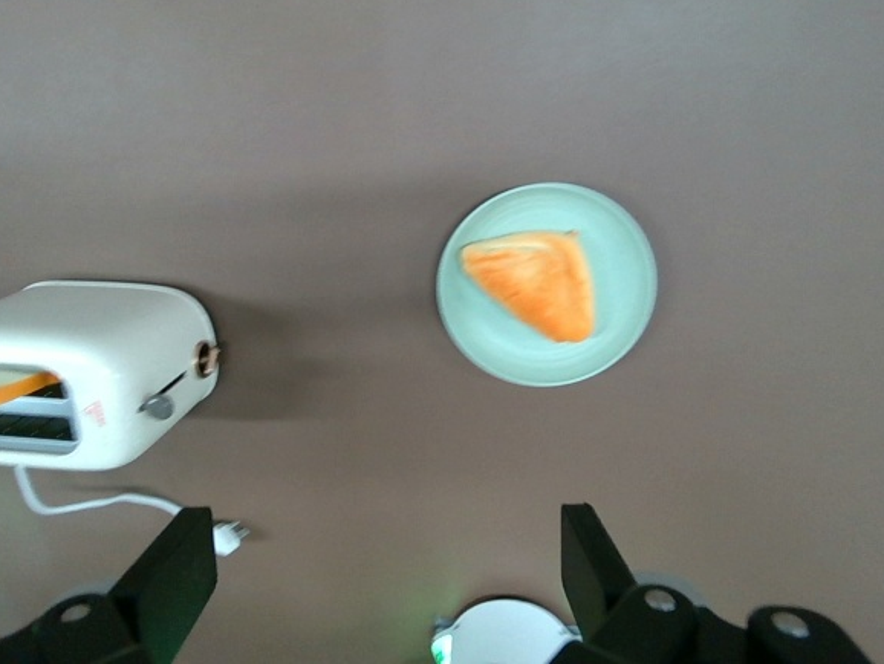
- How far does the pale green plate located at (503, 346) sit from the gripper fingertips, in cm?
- 44.2cm.
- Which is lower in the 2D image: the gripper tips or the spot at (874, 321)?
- The gripper tips.
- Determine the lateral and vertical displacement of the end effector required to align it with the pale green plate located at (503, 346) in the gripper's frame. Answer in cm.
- Right: 8.1cm, then down: 5.1cm.
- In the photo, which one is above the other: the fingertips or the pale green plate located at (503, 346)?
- The pale green plate located at (503, 346).
